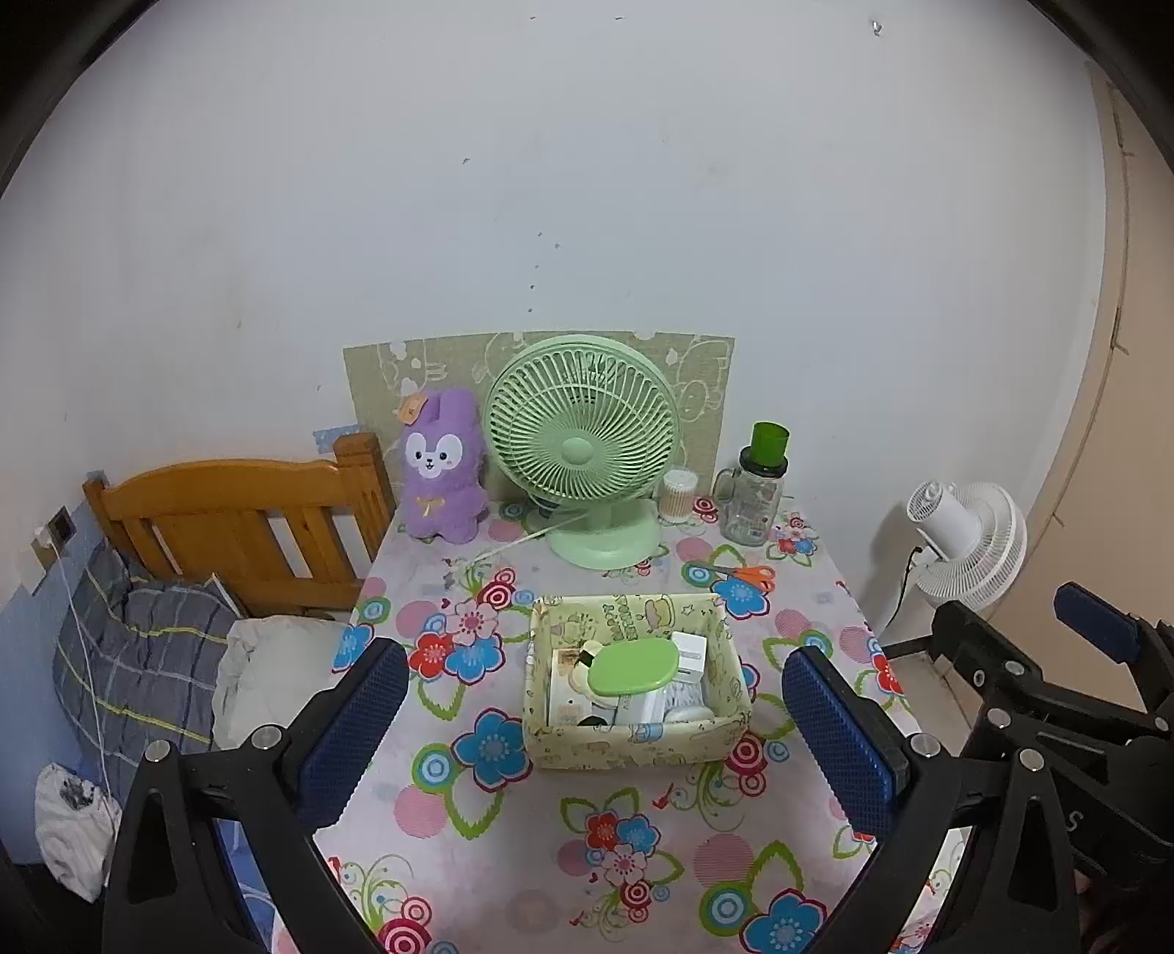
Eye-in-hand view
(1) Before I do anything, I need to know how wide the green fan at x=580, y=415 is. (in mm) No need to be exact.
Solution: 214 millimetres.
(2) What depth does the camera see the green fan at x=580, y=415 at, in mm? No need to be exact.
Solution: 448 millimetres.
(3) Who is nearer to the camera, the white pillow or the white fan at x=972, y=525?
Solution: The white pillow.
(4) Let me know the depth of the green lid at x=629, y=667. (in mm) No need to be exact.
Solution: 430 millimetres.
